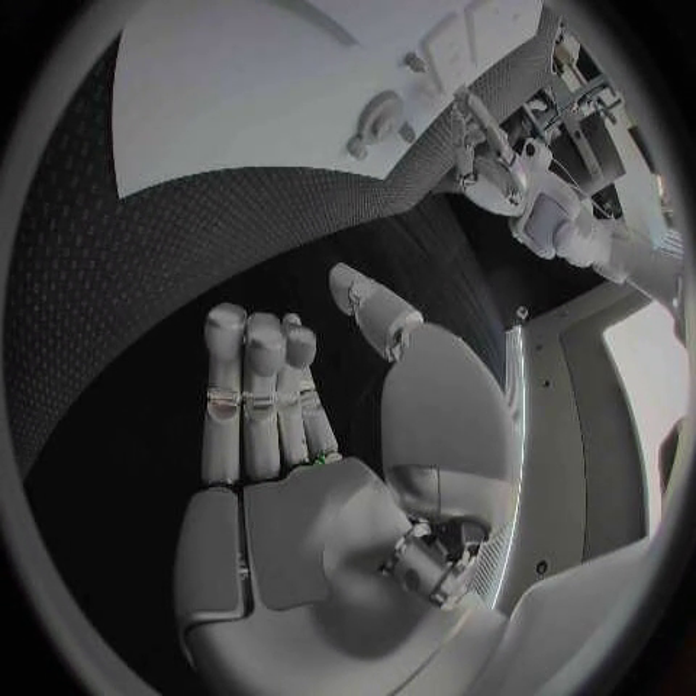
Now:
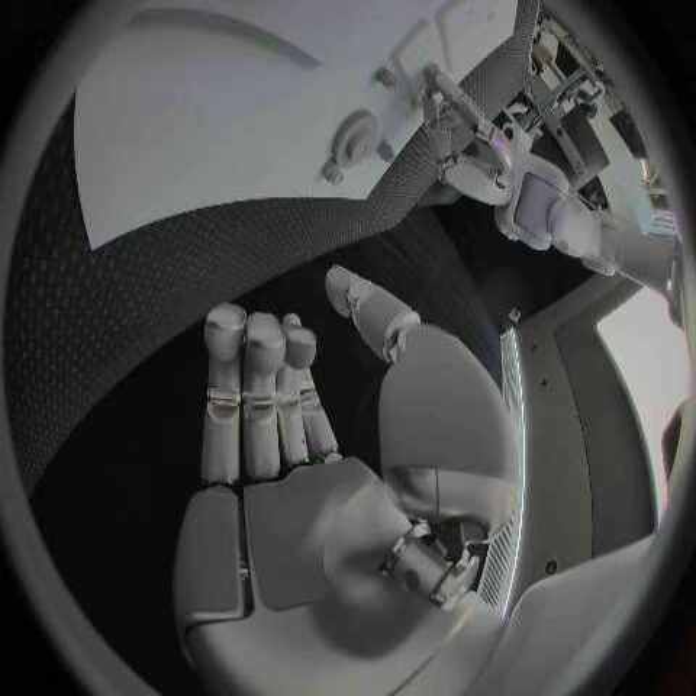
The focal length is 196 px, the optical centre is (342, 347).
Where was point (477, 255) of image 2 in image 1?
[488, 248]
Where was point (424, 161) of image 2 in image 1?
[442, 147]
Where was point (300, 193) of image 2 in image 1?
[325, 165]
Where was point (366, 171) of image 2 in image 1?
[388, 151]
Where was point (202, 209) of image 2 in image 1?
[231, 170]
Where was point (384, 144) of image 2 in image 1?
[407, 126]
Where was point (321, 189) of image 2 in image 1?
[344, 163]
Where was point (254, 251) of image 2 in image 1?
[275, 219]
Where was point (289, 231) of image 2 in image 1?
[310, 202]
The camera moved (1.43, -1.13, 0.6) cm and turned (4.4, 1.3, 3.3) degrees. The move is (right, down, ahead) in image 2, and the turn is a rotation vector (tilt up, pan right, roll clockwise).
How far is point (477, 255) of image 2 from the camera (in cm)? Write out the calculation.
In image 1: (488, 248)
Lens distortion: too large to triangulate
Depth ≈ 226.6 cm
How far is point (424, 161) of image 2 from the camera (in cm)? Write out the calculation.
In image 1: (442, 147)
Lens distortion: too large to triangulate
Depth ≈ 35.9 cm
